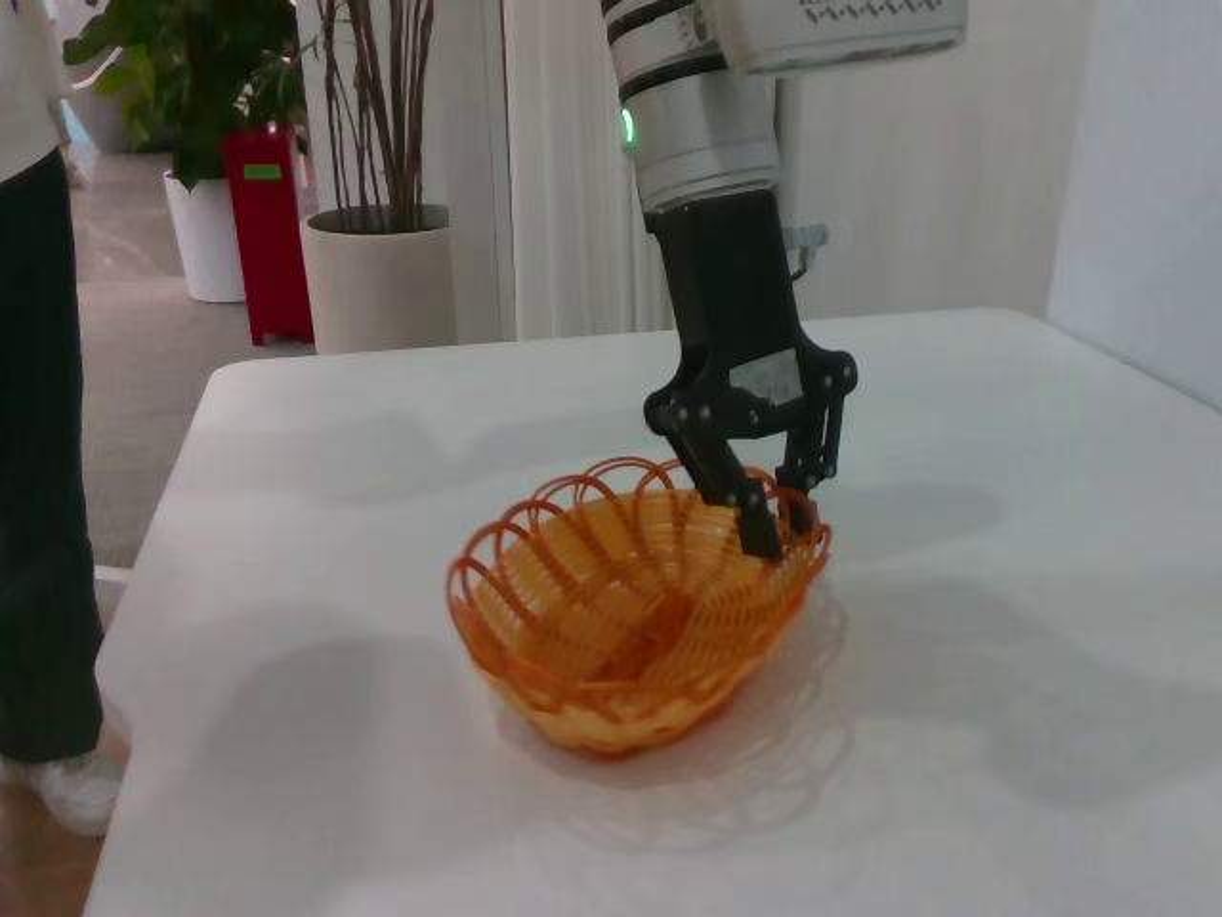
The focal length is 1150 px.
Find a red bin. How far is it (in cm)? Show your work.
Position in the image: (268, 230)
Edges: (256, 126), (276, 337)
Span in pixels = √((276 - 256)² + (337 - 126)²) = 212 px
Actual span ≈ 55.3 cm
Distance from the camera = focal length · actual span / span in pixels = 1150 · 55.3 / 212 = 300.0 cm
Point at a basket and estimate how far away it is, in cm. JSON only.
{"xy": [573, 640], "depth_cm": 43.5}
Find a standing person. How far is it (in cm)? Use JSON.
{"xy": [41, 438], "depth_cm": 124.1}
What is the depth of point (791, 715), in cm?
40.4
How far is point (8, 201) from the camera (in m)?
1.098
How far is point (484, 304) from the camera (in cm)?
207.0
